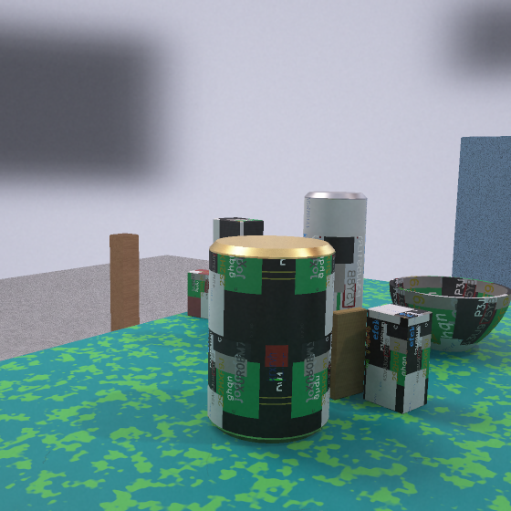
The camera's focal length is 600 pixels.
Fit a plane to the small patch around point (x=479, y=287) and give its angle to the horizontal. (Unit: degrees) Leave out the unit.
81
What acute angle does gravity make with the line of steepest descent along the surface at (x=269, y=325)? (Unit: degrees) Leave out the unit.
0
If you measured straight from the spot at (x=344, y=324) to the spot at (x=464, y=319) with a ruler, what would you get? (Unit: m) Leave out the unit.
0.142
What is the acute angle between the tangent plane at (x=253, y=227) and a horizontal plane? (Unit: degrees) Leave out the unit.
90
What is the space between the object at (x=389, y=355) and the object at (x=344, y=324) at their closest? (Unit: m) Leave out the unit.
0.008
